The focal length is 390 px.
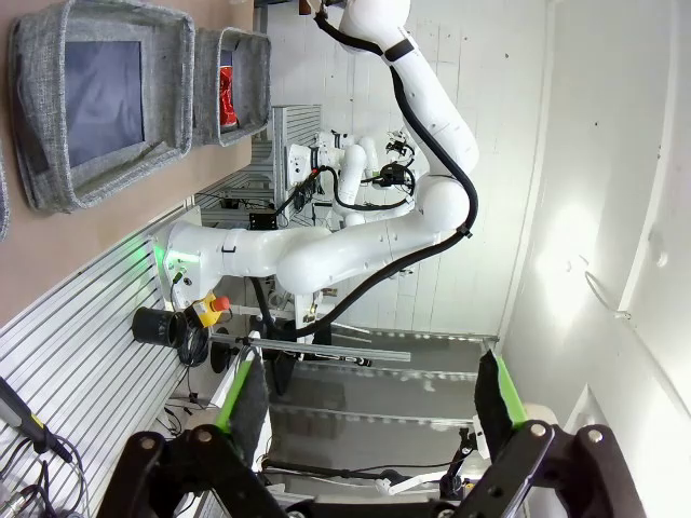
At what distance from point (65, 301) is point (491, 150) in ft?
11.127

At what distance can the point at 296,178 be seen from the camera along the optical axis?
196.5cm

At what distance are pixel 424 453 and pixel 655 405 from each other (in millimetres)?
1888

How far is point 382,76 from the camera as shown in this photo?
125.47 inches

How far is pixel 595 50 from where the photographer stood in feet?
6.559

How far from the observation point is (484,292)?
381.0 centimetres

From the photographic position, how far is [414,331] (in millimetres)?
4135

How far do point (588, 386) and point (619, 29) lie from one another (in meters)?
2.200

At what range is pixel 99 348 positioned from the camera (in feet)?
2.082

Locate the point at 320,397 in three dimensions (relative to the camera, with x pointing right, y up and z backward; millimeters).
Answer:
(-265, -1143, -3291)

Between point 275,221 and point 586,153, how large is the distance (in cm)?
209.2

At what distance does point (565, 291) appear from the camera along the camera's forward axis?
2532 millimetres

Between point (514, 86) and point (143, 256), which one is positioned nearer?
point (143, 256)

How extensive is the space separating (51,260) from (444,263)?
3617 millimetres

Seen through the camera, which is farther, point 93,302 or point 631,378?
point 631,378

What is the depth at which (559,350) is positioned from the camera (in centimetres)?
248.9

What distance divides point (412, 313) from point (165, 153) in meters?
3.710

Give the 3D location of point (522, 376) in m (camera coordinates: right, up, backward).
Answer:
(1.518, -0.968, -3.157)

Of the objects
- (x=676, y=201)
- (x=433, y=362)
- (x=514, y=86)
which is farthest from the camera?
(x=433, y=362)

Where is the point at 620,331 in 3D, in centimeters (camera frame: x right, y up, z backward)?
(146.1, -35.3, -175.3)

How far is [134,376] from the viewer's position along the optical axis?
29.86 inches

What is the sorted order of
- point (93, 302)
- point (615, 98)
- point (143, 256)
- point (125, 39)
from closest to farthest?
point (125, 39)
point (93, 302)
point (143, 256)
point (615, 98)

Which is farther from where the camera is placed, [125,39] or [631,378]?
[631,378]
